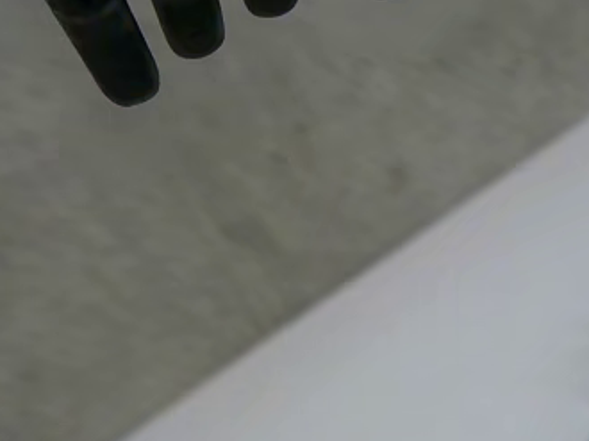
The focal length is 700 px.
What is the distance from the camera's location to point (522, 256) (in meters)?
0.561

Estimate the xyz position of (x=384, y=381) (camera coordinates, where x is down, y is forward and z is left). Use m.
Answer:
(0.114, 0.490, -0.064)

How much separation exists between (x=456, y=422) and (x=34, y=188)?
0.445 m

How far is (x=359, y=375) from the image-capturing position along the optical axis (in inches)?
20.47

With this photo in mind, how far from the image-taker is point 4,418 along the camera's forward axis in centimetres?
65.6

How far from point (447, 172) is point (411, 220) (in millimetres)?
74

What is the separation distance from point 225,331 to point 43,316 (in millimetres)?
166

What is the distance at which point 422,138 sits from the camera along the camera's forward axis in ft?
2.611

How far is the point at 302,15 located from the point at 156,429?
1.431 ft

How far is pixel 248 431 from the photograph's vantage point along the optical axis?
53.8cm

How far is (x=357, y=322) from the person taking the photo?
632mm

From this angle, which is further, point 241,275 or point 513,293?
point 241,275

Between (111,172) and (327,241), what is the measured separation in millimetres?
226

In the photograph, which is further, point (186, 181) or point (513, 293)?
point (186, 181)

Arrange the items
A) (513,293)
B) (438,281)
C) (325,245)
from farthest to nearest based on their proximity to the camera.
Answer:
(325,245)
(438,281)
(513,293)

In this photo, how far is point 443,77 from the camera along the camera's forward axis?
2.638ft

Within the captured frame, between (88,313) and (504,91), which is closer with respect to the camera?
(88,313)

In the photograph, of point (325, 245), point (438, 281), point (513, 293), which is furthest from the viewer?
point (325, 245)

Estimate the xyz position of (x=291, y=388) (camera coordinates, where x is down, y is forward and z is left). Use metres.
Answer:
(0.137, 0.572, 0.001)

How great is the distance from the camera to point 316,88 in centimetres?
75.3

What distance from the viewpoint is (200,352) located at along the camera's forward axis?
2.338 ft

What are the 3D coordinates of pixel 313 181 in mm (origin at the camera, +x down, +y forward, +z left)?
(-41, 752, -22)

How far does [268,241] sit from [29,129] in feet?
0.788
